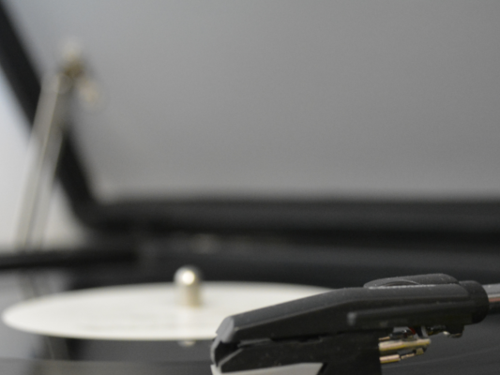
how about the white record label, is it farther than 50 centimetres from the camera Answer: no
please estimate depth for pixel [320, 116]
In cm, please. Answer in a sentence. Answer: The estimated depth of pixel [320, 116] from the camera is 37.5 centimetres.
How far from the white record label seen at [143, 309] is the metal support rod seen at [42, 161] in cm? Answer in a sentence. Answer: The segment joining the metal support rod seen at [42, 161] and the white record label seen at [143, 309] has a length of 15.1 centimetres.
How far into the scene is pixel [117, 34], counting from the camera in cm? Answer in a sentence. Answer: From the lens, pixel [117, 34] is about 41.4 centimetres away.
